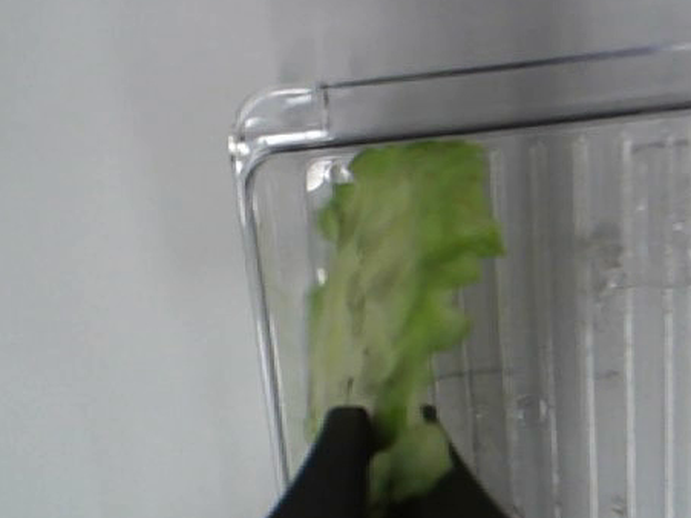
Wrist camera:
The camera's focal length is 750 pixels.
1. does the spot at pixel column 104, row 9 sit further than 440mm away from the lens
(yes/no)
no
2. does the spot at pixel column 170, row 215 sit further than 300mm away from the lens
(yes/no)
no
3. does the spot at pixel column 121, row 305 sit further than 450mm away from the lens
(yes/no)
no
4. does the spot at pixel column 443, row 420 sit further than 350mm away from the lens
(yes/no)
no
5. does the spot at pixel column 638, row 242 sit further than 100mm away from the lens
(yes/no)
yes
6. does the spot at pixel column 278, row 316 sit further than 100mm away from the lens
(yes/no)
yes
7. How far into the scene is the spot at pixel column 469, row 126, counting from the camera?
200mm
